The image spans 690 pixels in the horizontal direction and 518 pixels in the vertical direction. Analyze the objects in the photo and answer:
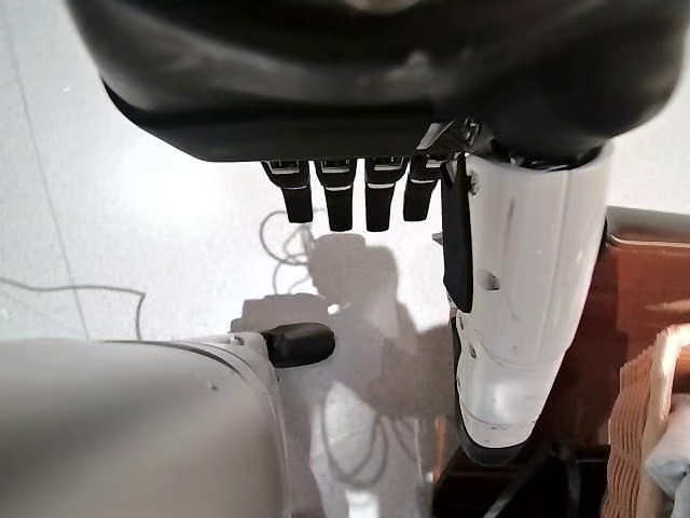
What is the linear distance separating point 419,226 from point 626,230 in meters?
0.35

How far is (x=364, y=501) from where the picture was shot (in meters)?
0.49

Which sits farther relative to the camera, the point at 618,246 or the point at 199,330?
the point at 199,330

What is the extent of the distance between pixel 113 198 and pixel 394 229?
43.9cm

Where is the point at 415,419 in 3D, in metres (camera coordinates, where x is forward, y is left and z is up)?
(0.516, -0.090, -0.243)

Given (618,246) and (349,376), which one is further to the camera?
(349,376)

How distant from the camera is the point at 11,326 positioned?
1.670ft

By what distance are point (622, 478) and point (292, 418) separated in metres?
0.40

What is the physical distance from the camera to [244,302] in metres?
0.53

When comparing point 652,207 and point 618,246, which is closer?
point 618,246

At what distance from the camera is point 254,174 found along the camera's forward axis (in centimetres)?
56.0

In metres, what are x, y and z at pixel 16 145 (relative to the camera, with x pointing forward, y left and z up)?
(0.541, 0.529, 0.172)

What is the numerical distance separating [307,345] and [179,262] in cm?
23.4

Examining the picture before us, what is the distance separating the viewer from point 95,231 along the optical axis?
52.9 cm

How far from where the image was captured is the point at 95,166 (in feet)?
1.78

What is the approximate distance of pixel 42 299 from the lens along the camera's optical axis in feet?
1.69

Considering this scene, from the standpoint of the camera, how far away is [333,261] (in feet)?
1.79

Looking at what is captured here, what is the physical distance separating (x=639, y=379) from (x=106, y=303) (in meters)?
0.62

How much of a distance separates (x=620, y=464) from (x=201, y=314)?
49.8cm

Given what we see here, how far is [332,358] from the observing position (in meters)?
0.52

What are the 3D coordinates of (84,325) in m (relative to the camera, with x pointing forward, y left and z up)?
(0.512, 0.397, -0.104)
